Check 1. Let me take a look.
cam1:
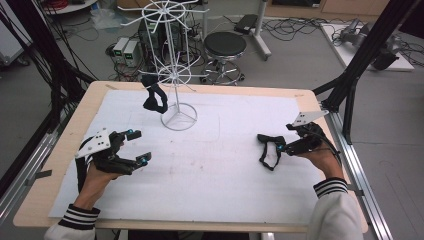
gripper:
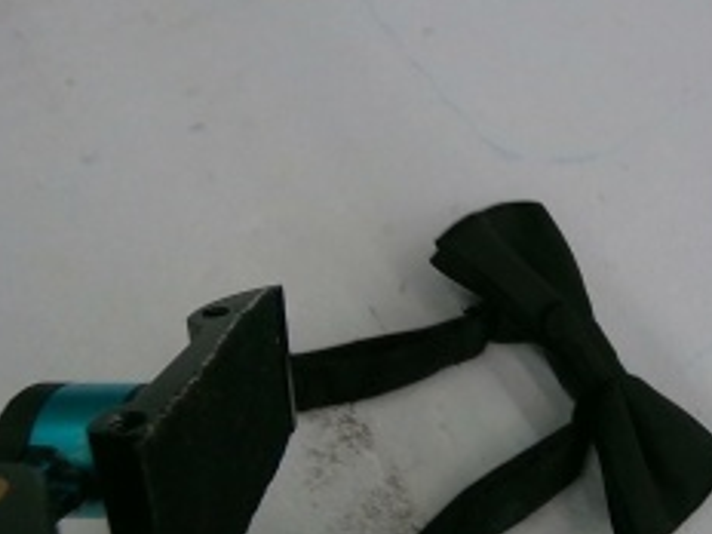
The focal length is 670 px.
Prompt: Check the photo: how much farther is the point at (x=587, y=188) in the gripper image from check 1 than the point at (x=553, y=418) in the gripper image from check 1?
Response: Just about 1.4 inches.

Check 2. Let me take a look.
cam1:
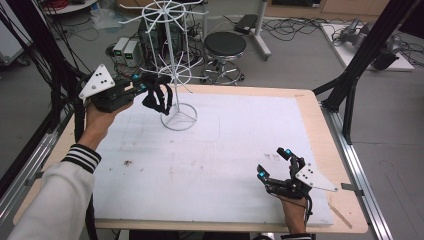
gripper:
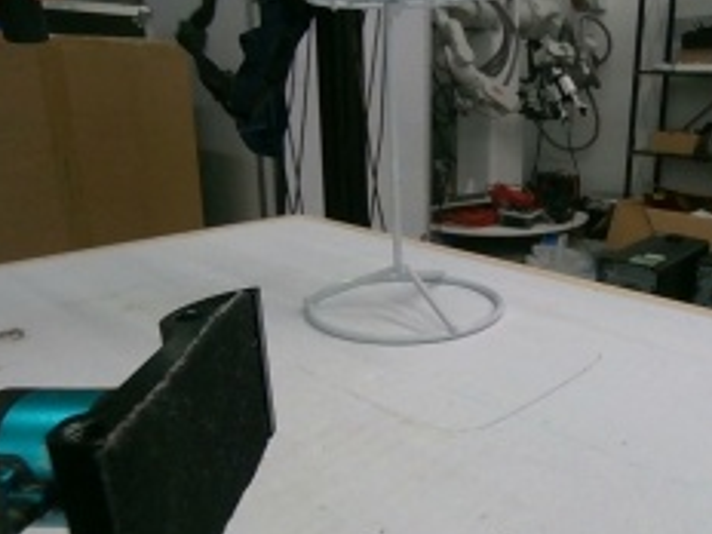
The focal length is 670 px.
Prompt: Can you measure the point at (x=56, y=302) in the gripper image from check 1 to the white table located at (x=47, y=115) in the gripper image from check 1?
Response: Somewhere around 2.6 inches.

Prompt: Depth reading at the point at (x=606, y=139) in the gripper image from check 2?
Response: It's about 129.1 inches away.

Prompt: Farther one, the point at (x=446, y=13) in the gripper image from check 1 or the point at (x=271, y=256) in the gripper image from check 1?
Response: I think the point at (x=446, y=13) in the gripper image from check 1.

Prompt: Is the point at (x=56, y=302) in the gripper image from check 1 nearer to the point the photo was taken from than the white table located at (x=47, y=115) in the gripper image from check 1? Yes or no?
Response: Yes.

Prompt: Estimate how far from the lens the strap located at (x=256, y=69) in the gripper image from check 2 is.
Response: I'd say 16.2 inches.

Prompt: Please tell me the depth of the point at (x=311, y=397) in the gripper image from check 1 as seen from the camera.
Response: Somewhere near 6.9 inches.

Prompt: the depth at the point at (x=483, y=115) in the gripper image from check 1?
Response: 8.9 inches.

